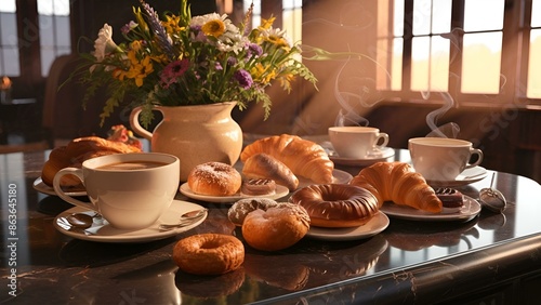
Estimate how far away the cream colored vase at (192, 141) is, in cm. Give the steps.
Opposite edges: (131, 128), (241, 129)
Actual size ≈ 23.9 cm
Size in the image = √((241 - 131)² + (129 - 128)²) = 110 px
Focal length ≈ 510 px
Depth = focal length · actual size / size in the image = 510 · 23.9 / 110 = 110.8 cm
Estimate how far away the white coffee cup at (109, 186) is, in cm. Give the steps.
Opposite edges: (52, 186), (178, 186)
Actual size ≈ 17.9 cm
Size in the image = 178 - 52 = 126 px
Depth = focal length · actual size / size in the image = 510 · 17.9 / 126 = 72.5 cm
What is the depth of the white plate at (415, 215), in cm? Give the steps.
Opposite edges: (380, 208), (481, 208)
Actual size ≈ 16.3 cm
Size in the image = 481 - 380 = 101 px
Depth = focal length · actual size / size in the image = 510 · 16.3 / 101 = 82.3 cm
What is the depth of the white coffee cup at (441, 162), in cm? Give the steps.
Opposite edges: (410, 158), (482, 158)
Actual size ≈ 15.1 cm
Size in the image = 482 - 410 = 72 px
Depth = focal length · actual size / size in the image = 510 · 15.1 / 72 = 107.0 cm
